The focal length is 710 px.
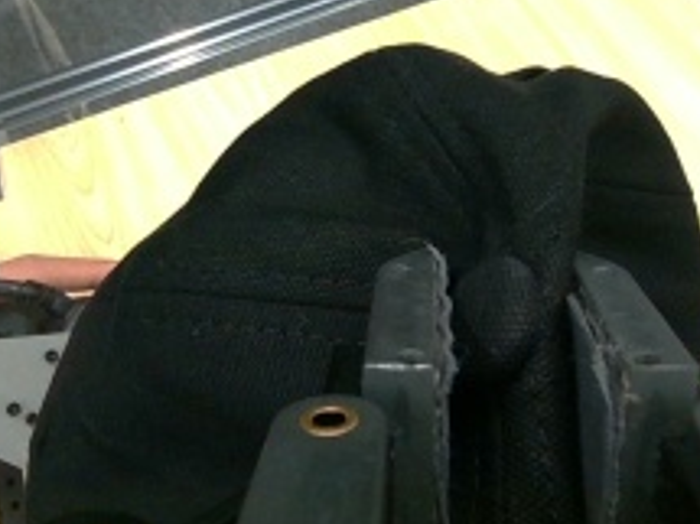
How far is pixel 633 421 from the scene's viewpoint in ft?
0.24

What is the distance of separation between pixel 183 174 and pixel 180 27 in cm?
102.7

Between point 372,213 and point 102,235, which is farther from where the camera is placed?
point 102,235

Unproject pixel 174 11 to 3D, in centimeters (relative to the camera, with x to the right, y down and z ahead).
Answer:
(-33.2, -48.2, 140.8)

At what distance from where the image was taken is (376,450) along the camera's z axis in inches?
2.62

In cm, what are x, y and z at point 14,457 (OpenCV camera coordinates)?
(-11.5, 6.8, 26.0)

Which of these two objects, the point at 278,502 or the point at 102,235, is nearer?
the point at 278,502

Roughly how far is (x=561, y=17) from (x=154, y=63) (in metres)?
0.98

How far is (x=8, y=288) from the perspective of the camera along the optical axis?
0.28 metres

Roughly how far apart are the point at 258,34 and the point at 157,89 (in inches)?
8.57

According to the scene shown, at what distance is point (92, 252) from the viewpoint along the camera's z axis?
0.43 meters

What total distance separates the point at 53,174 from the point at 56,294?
0.658 feet

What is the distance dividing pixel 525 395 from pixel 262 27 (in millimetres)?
1380

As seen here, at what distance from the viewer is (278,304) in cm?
11.2

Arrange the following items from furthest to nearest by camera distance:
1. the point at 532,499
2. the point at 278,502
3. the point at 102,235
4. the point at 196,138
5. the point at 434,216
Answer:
the point at 196,138 → the point at 102,235 → the point at 434,216 → the point at 532,499 → the point at 278,502

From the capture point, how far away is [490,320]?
0.299ft

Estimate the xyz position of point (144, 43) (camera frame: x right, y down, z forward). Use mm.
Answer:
(-375, -405, 1366)

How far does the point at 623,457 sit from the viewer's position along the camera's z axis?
0.07 meters

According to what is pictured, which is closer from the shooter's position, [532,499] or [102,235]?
[532,499]

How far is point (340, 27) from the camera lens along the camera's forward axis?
1368 mm

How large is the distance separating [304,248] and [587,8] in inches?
19.12

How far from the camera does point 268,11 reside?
1392 millimetres

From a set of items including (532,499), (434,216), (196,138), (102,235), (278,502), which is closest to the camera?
(278,502)
